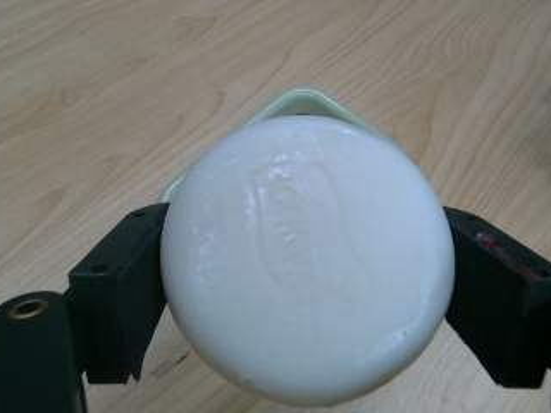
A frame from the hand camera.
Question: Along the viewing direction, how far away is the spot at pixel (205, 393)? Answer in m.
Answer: Roughly 0.168 m.

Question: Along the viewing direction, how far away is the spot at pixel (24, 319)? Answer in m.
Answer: Roughly 0.060 m.

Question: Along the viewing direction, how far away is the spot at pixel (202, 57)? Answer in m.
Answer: Roughly 0.264 m.

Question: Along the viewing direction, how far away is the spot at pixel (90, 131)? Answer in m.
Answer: Roughly 0.224 m.

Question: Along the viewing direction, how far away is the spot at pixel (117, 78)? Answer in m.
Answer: Roughly 0.246 m.

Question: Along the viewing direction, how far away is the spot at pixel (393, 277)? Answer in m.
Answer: Roughly 0.074 m.

